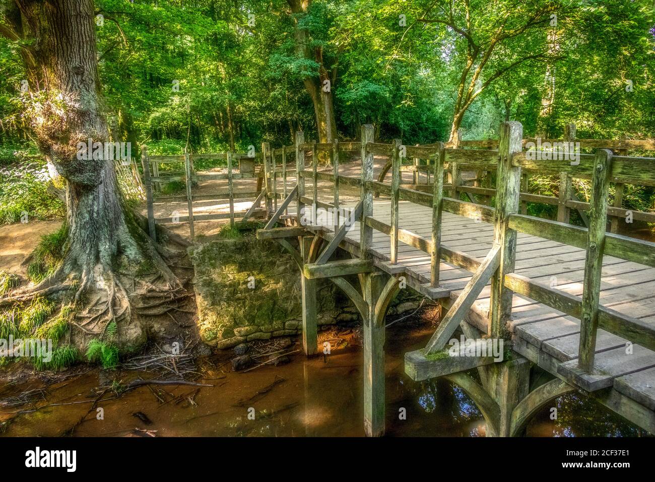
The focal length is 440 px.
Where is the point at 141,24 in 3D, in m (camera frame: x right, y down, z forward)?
(-4.34, -5.05, 10.17)

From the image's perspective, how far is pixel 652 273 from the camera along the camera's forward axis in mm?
4301

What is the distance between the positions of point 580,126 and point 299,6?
38.6ft

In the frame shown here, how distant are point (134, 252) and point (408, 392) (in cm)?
595

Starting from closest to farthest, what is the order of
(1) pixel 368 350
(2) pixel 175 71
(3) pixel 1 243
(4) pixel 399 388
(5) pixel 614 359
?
(5) pixel 614 359, (1) pixel 368 350, (4) pixel 399 388, (3) pixel 1 243, (2) pixel 175 71

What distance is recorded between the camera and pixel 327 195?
11867mm

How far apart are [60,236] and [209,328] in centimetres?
347

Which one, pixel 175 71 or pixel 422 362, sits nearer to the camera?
pixel 422 362

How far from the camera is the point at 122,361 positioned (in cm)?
803

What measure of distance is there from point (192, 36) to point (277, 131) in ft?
40.3

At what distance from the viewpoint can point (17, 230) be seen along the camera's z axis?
980 centimetres

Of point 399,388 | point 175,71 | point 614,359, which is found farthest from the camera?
point 175,71

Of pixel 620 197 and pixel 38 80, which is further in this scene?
pixel 38 80

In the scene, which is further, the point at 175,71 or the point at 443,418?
the point at 175,71

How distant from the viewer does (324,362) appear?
8.38 m

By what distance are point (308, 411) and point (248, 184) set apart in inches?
406

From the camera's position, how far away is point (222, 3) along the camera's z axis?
1962 cm

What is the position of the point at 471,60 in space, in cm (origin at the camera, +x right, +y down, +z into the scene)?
(305, -382, 921)

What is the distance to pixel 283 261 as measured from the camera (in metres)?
9.52

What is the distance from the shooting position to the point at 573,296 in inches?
109

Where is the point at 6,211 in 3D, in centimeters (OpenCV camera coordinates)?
(-747, -70, 1014)

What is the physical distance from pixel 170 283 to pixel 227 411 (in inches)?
128

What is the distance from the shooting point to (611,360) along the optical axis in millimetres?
2775
